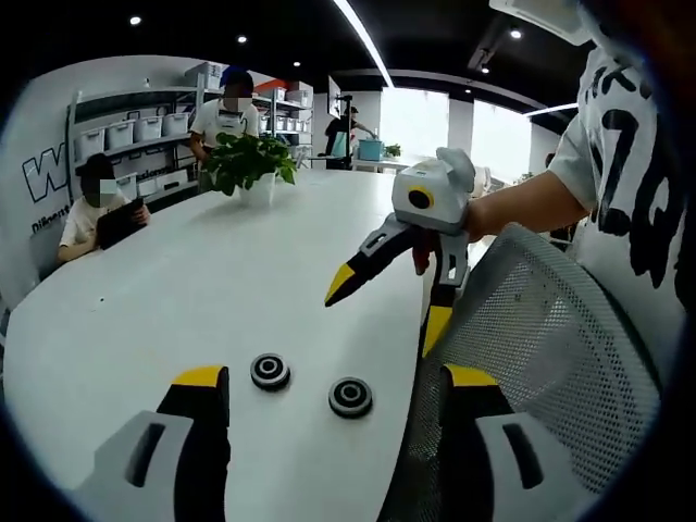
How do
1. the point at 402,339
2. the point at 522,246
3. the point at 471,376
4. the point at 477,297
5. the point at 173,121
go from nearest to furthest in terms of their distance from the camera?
the point at 471,376 < the point at 522,246 < the point at 477,297 < the point at 402,339 < the point at 173,121

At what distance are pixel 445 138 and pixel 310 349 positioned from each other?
18.327 feet

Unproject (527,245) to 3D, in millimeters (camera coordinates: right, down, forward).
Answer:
(191, -20, 183)

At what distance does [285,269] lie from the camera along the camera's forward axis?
0.43 metres

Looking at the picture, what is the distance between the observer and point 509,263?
0.20 m

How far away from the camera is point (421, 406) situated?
0.701 feet

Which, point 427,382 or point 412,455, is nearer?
point 412,455

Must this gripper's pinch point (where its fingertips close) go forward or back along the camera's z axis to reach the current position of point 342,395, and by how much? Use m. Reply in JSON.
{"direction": "forward", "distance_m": 0.081}

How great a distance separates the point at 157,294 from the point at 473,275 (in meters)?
0.53

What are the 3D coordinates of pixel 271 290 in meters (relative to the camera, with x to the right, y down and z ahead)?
(-0.122, 0.044, 0.371)

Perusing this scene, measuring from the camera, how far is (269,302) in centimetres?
34.3

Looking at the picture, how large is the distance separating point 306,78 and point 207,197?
4753 millimetres

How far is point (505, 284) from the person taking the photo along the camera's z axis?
0.20m

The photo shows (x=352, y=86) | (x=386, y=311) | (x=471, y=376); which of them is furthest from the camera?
(x=352, y=86)

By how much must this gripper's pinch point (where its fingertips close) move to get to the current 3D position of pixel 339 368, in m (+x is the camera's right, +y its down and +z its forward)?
(-0.009, 0.060, 0.131)

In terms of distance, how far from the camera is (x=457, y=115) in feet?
13.27

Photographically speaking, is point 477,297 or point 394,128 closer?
point 477,297

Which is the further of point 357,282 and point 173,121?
point 173,121

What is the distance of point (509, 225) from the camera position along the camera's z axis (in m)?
0.21

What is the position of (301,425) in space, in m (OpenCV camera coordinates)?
(-0.041, 0.156, 0.181)

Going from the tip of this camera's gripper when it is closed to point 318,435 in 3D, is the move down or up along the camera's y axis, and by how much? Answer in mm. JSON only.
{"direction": "down", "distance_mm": 103}

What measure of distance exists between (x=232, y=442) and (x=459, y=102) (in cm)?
611.1

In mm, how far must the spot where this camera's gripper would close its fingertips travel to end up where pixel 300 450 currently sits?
127

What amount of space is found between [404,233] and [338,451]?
23.2 cm

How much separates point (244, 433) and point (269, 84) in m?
4.83

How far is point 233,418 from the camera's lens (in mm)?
176

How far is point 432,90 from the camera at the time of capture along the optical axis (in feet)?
12.99
